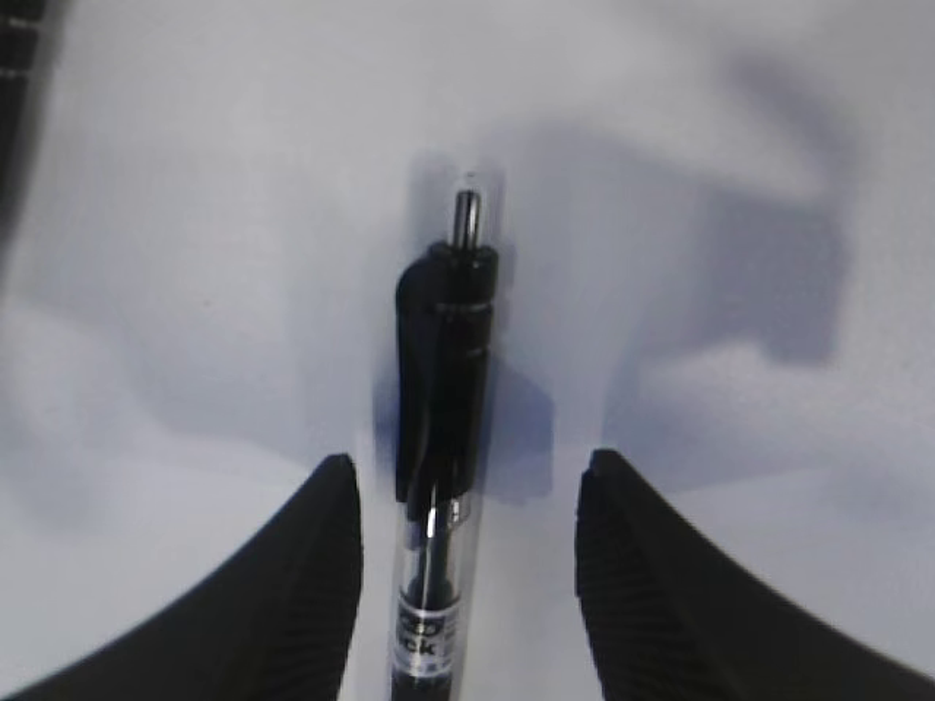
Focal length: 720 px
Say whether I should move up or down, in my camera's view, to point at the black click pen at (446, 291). The gripper should go up.
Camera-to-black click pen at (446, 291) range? Roughly 11.0cm.
